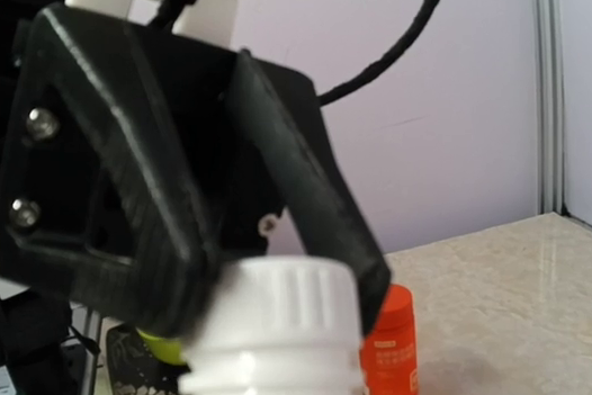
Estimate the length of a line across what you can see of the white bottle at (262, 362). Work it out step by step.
True size ≈ 2.5 cm
Edge pixels: (189, 362), (357, 362)
Apparent size = 357 − 189 = 168 px
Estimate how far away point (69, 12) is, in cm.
11.4
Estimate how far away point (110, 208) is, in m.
0.139
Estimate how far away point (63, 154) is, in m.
0.121
